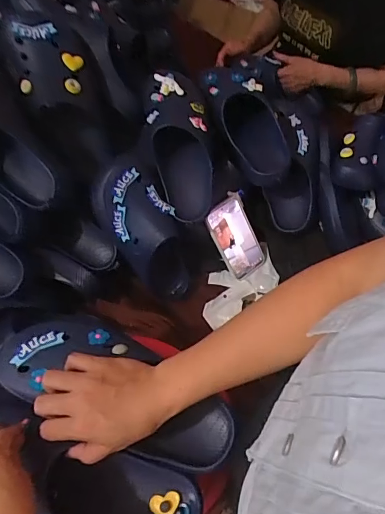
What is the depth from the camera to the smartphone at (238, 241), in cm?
85.3
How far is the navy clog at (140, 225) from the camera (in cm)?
76.3
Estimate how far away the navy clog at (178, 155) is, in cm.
76.8
